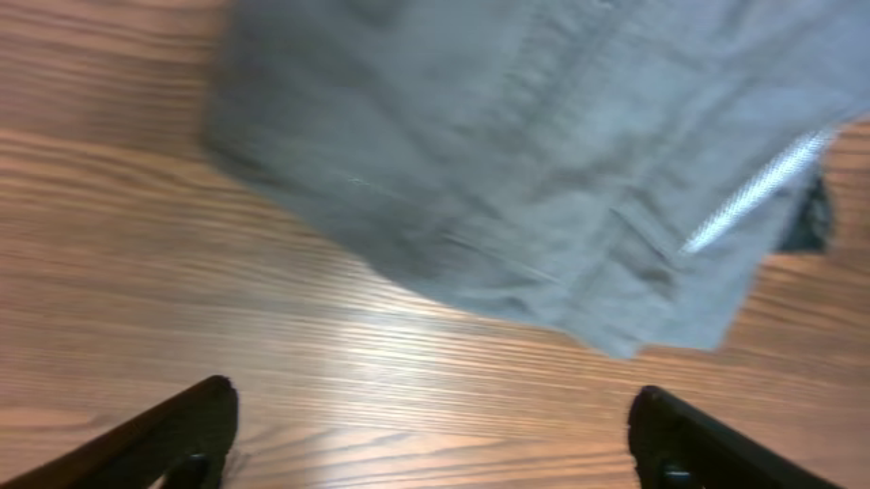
Q1. Compute the up-down displacement of the grey cloth at pixel 511,141 from the gripper's pointing axis in the gripper's own frame.
A1. up by 0.021 m

Q2. On which side, left or right, of the fingers is the grey cloth at pixel 511,141?
A2. right

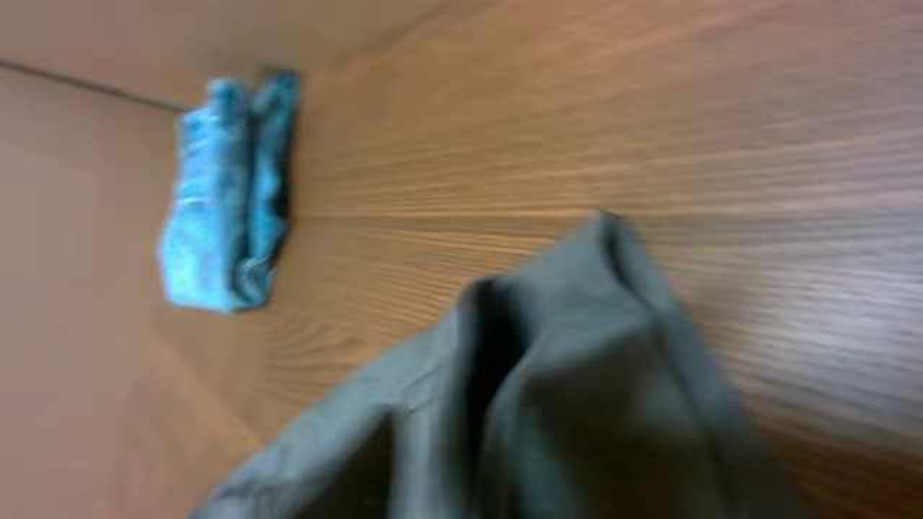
Q3. On which side, left or right, of the fingers is the grey cloth at pixel 550,410?
A3. right

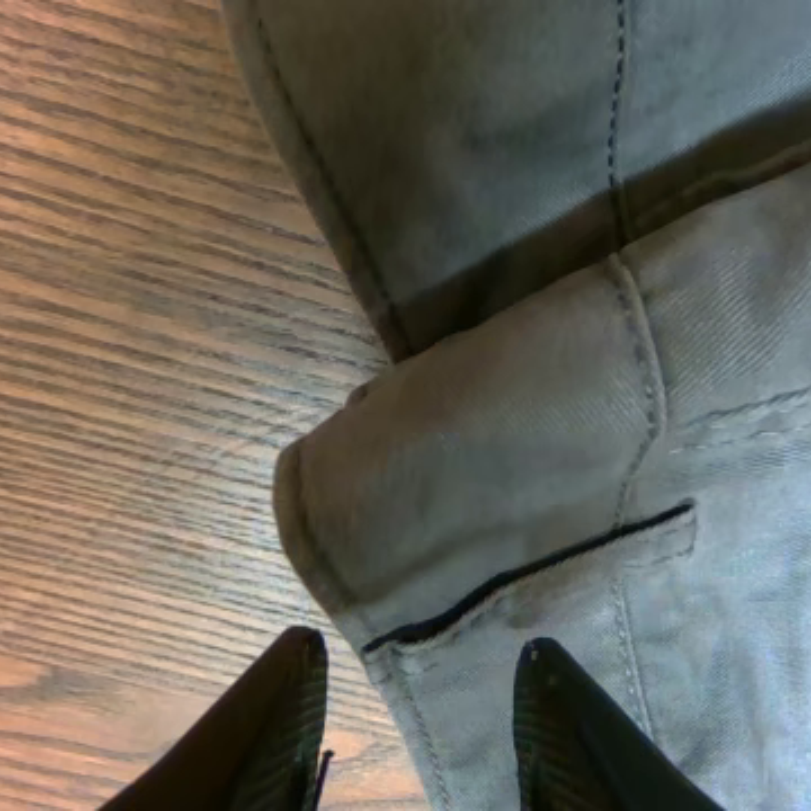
Q4. On which side, left or right, of the fingers is the grey cloth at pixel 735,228?
A4. right

